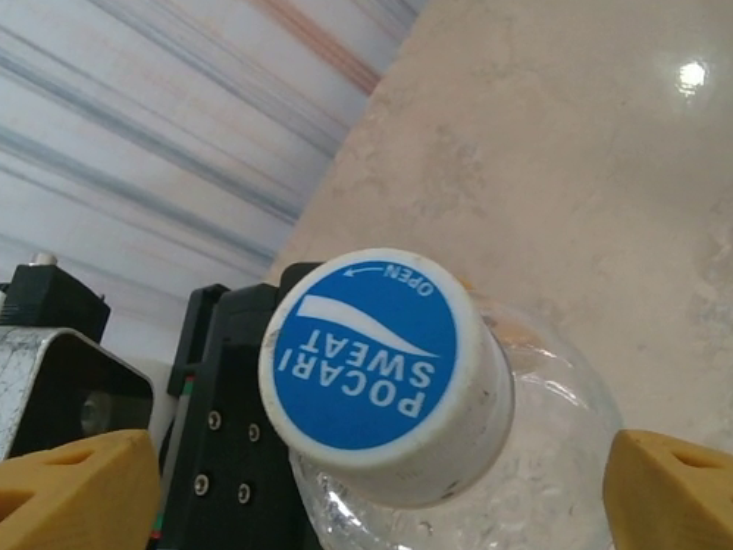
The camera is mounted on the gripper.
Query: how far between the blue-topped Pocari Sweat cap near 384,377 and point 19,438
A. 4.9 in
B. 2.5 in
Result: B
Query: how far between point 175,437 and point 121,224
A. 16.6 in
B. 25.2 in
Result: B
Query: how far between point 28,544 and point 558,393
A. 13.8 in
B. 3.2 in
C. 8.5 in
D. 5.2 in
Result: B
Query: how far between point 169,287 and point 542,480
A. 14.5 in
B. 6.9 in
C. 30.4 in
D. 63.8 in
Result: C
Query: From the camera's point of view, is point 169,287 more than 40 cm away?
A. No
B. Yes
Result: B
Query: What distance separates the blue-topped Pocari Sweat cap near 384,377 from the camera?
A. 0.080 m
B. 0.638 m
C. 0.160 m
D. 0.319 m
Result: A
